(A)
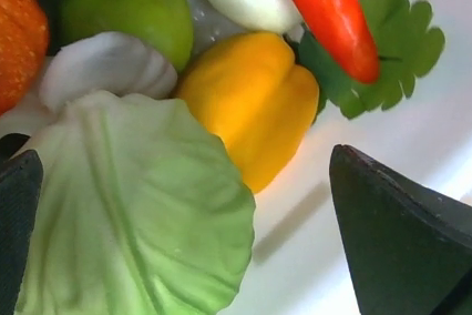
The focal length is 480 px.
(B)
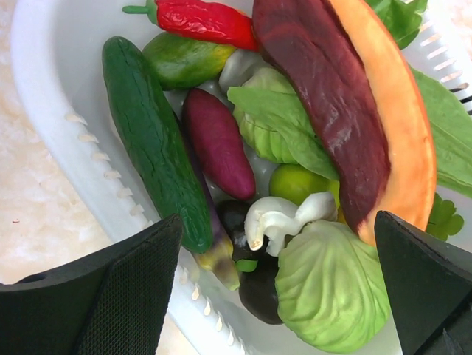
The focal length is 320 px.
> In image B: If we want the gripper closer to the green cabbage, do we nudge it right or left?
right
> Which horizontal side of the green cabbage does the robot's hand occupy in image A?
right
